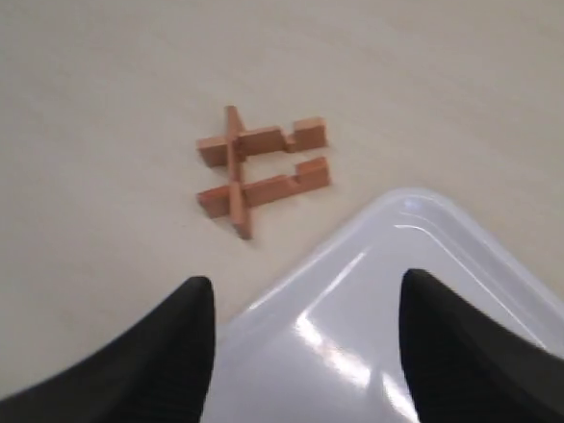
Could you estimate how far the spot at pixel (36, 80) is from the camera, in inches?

13.1 inches.

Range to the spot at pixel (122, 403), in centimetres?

6.4 centimetres.

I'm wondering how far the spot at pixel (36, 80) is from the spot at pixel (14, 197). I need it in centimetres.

9.1 centimetres.

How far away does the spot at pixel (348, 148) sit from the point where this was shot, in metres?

0.286 metres.

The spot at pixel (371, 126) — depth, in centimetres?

29.0 centimetres.

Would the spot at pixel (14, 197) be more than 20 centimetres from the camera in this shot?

Yes.

